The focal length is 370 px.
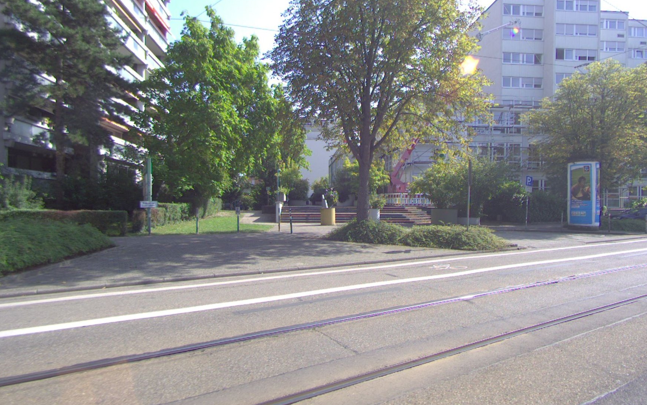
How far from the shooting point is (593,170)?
21.3 meters

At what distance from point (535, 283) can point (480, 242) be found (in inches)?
244

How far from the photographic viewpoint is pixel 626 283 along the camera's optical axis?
679 centimetres

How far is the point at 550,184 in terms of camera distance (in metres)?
32.0

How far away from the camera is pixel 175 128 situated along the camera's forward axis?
771 inches

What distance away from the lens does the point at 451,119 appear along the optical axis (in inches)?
525

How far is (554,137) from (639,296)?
70.7 feet

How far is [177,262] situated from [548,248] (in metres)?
11.5

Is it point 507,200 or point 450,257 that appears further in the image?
point 507,200

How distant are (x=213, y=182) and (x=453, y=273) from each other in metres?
17.0

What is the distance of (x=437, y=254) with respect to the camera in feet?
35.6

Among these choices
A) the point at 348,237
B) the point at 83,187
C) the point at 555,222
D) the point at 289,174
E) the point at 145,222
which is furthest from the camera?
the point at 289,174

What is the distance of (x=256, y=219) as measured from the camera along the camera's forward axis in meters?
22.6

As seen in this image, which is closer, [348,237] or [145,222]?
[348,237]

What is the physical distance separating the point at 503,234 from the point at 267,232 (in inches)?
410

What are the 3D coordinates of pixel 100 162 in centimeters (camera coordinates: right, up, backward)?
(-1190, 204, -1951)

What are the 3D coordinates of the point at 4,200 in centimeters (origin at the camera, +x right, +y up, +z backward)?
(-1230, 7, -1411)

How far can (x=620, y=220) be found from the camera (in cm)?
2276

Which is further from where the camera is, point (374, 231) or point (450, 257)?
point (374, 231)

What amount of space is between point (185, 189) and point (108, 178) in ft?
16.9

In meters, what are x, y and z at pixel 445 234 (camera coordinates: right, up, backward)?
(4.29, -1.09, -12.91)

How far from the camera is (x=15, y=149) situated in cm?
2128

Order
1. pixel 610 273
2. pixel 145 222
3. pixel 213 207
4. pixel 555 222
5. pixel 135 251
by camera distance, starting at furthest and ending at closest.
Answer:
pixel 213 207
pixel 555 222
pixel 145 222
pixel 135 251
pixel 610 273
